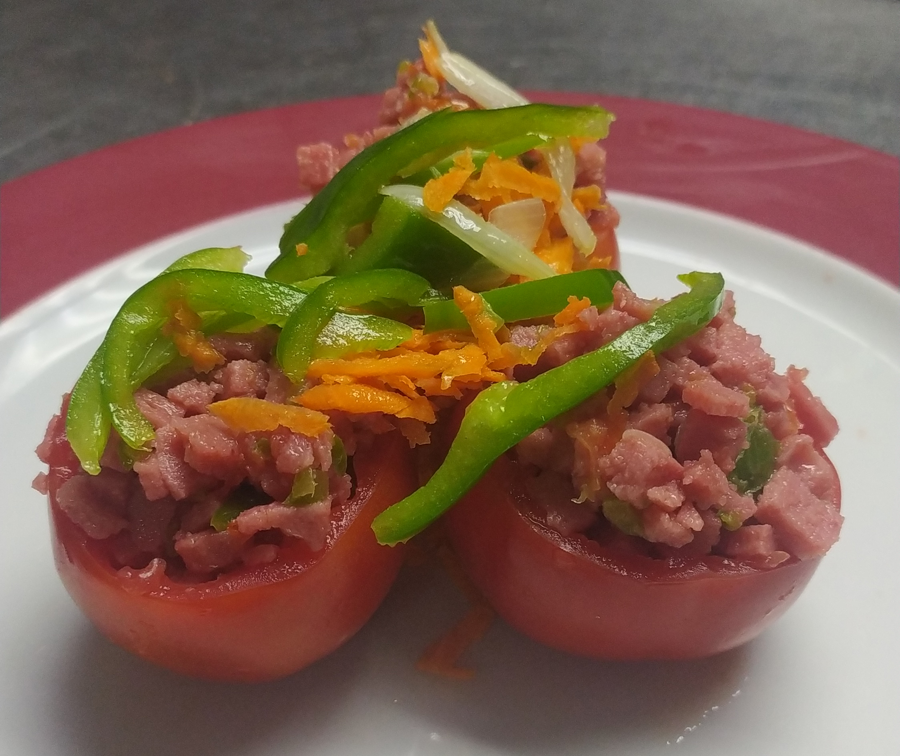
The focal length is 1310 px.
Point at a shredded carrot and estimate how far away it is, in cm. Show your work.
Position in the image: (365, 401)
Endpoints: (300, 394), (434, 409)
Size in pixels = sqrt((434 - 300)**2 + (409 - 394)**2) = 135 px
Physical size ~ 2.1 cm
Distance = focal length * physical size / size in pixels = 1310 * 2.1 / 135 = 20.4 cm
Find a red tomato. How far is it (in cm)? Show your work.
Position in the image: (609, 584)
Endpoints: (455, 546), (771, 622)
Size in pixels = sqrt((771 - 455)**2 + (622 - 546)**2) = 325 px
Physical size ~ 5.1 cm
Distance = focal length * physical size / size in pixels = 1310 * 5.1 / 325 = 20.6 cm
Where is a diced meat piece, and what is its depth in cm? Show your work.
Position in the image: (289, 521)
Endpoints: (235, 518), (330, 523)
Size in pixels = sqrt((330 - 235)**2 + (523 - 518)**2) = 95 px
Physical size ~ 1.4 cm
Distance = focal length * physical size / size in pixels = 1310 * 1.4 / 95 = 19.3 cm
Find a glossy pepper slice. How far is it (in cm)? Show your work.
Position in the image: (542, 405)
Endpoints: (372, 526), (720, 278)
Size in pixels = sqrt((720 - 372)**2 + (526 - 278)**2) = 427 px
Physical size ~ 6.5 cm
Distance = focal length * physical size / size in pixels = 1310 * 6.5 / 427 = 19.9 cm
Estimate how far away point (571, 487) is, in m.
0.21
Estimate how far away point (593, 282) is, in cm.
21.7
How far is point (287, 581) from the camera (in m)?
0.20
